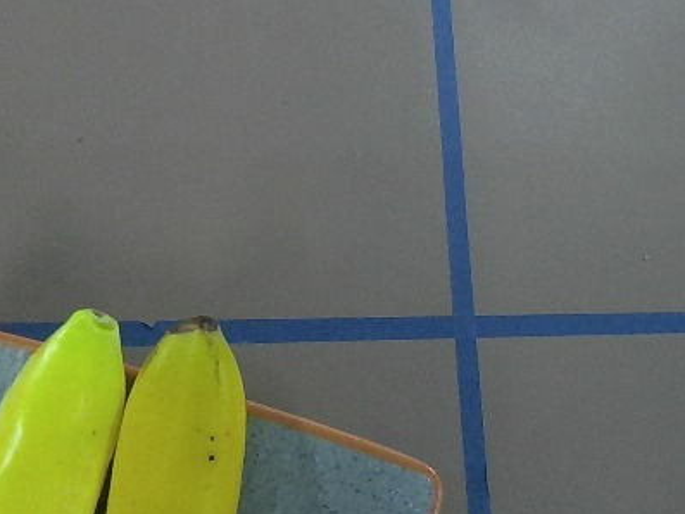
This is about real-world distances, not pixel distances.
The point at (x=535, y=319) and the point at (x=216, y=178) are 15.8 centimetres apart.
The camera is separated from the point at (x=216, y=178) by 35.5 centimetres.
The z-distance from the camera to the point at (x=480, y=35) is 39.6 centimetres.
